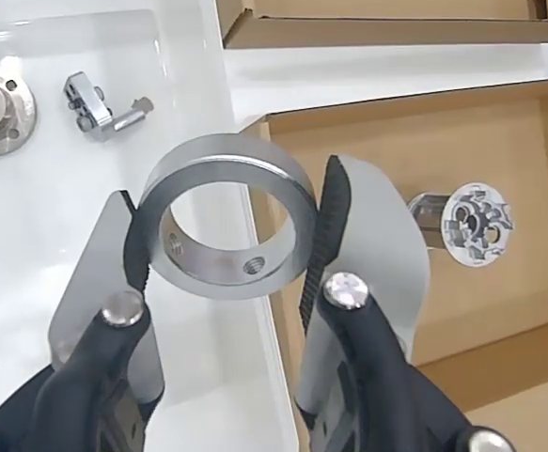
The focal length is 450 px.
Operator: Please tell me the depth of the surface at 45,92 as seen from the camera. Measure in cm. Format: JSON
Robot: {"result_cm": 27.4}
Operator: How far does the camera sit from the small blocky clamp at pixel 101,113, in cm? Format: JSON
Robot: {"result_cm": 27.1}
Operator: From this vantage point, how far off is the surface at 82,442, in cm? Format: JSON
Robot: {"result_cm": 6.7}
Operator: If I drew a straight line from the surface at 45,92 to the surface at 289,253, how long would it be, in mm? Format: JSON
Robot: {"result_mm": 231}
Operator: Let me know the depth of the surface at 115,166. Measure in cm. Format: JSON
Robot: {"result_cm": 29.3}
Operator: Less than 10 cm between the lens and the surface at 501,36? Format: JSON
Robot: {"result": false}
